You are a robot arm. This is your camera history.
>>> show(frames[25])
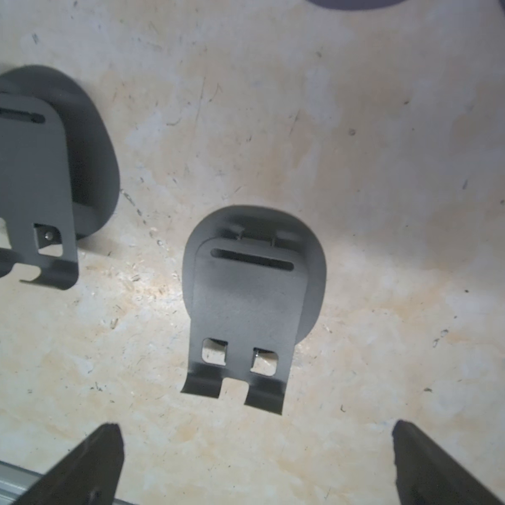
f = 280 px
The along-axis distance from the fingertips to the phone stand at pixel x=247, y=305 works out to 2.5in.
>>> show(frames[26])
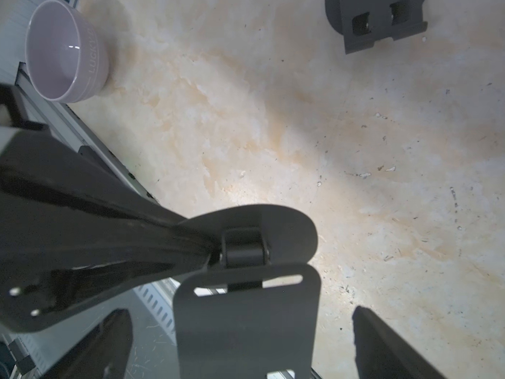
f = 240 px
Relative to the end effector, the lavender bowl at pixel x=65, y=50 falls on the left.
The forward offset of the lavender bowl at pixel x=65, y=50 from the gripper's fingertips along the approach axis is 12.9in.
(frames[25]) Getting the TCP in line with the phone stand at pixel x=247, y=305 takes 0.3in left and 0.2in up.
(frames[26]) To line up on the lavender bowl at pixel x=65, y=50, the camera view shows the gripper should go up.
